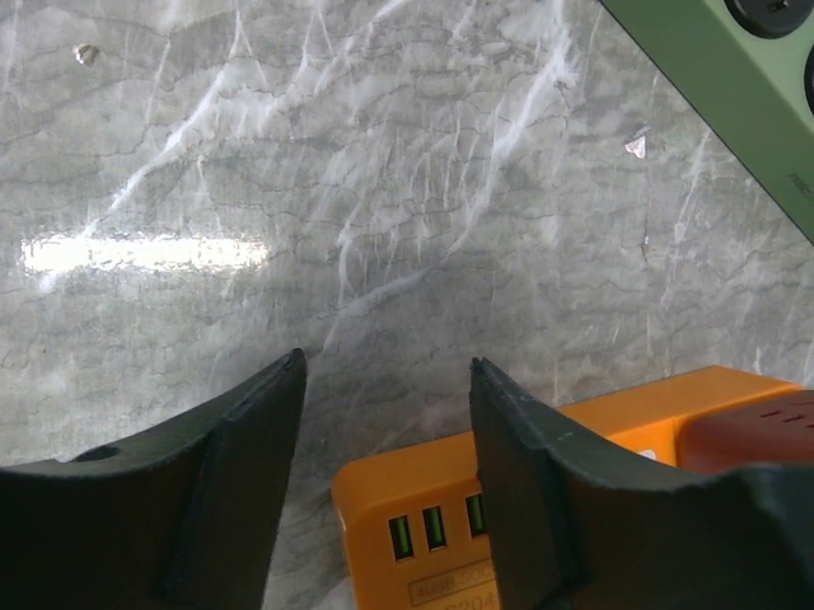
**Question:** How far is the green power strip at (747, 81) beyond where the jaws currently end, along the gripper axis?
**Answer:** Moving straight along its axis, the tool tip reaches the level of the green power strip at (747, 81) after 8.1 cm.

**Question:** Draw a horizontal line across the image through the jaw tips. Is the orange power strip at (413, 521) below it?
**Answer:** Yes.

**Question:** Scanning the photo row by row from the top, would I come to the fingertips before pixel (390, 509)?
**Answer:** Yes.

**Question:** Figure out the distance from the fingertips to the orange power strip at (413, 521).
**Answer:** The separation between the fingertips and the orange power strip at (413, 521) measures 4.4 cm.

